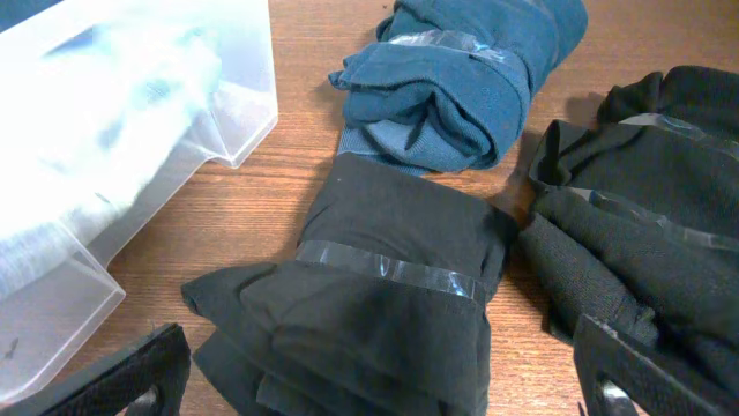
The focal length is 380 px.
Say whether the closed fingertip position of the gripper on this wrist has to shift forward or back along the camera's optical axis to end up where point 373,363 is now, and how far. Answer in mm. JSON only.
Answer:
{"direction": "forward", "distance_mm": 72}

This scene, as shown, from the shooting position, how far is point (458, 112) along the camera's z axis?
0.23m

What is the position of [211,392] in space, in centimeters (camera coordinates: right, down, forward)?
(-7.6, 9.2, 18.3)

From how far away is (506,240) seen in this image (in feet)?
0.72

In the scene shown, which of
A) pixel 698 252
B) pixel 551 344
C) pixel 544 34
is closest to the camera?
pixel 698 252

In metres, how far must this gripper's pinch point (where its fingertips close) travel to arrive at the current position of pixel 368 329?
0.08

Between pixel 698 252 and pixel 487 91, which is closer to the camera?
pixel 698 252

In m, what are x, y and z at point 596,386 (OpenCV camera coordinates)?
(0.050, 0.039, 0.080)

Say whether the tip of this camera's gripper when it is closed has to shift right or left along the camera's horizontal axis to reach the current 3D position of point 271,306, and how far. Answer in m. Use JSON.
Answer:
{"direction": "left", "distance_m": 0.044}

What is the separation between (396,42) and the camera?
25.5 centimetres

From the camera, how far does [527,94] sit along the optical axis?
0.818 ft

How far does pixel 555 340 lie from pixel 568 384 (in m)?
0.02

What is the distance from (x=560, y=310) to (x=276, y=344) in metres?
0.14

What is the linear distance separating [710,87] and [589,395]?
0.840 feet

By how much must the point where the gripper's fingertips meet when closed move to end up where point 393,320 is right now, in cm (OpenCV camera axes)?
(1.3, 1.9, 8.1)

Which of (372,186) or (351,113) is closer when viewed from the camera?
(372,186)

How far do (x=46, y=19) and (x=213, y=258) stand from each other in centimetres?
13.6

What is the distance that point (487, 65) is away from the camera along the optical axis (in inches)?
9.18

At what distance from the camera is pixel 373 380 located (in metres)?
0.16

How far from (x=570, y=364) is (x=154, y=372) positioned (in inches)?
3.72

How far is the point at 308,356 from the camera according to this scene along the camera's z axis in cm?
16.7

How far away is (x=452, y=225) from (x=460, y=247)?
0.045 ft

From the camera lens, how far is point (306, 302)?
0.18 metres

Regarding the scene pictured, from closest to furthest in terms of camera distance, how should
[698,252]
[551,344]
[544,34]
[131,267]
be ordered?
[698,252] → [551,344] → [131,267] → [544,34]

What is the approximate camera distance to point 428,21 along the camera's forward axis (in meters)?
0.26

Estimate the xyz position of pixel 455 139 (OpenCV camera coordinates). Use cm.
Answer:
(5.6, -4.2, 23.6)
